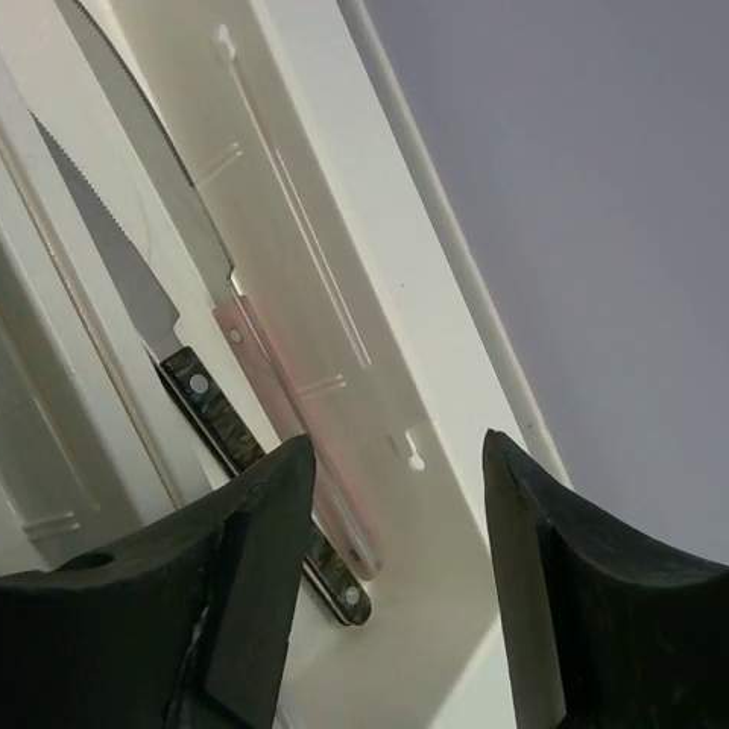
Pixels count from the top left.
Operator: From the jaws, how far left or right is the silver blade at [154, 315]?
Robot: Left by 79 mm
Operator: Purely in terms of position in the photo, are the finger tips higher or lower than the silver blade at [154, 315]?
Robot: Lower
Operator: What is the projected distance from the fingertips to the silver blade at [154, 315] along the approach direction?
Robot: Roughly 55 mm
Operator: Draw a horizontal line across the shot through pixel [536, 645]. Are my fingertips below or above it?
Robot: Above
